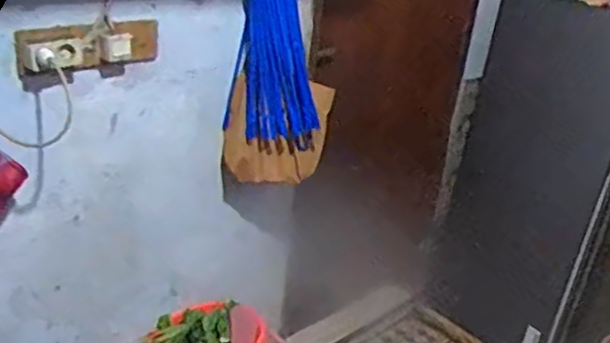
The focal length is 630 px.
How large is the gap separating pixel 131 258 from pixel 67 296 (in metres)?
0.191

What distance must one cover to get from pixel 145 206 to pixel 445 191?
161.4 cm

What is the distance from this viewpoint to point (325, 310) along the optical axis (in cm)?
265.6

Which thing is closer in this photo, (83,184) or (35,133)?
(35,133)

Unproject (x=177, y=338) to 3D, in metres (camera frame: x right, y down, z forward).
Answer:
(-0.367, 0.483, 1.822)

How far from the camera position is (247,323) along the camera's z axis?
174.8 centimetres

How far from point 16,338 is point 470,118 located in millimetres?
1936

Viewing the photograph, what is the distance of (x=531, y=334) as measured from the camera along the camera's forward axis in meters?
2.632

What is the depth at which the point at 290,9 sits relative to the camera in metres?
1.633

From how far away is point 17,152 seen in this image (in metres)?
1.220

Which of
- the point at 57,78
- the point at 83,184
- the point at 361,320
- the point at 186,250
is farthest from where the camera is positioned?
the point at 361,320

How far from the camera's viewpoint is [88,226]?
5.013 ft

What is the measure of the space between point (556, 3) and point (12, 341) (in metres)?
2.002

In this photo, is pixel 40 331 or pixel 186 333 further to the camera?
pixel 186 333

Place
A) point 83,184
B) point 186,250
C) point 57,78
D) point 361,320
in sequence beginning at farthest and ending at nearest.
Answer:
point 361,320
point 186,250
point 83,184
point 57,78

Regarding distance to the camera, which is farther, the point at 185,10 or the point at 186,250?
the point at 186,250

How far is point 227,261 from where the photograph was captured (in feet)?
6.293

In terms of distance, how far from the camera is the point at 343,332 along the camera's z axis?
2694mm

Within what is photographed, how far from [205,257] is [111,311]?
310mm

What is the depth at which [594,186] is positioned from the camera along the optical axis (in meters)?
2.547

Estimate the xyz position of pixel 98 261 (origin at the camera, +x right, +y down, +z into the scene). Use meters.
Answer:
(-0.520, 0.227, 1.590)

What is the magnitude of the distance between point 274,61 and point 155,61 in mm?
348

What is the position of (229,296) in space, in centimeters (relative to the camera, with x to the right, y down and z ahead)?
(-23.3, 38.5, 195.5)
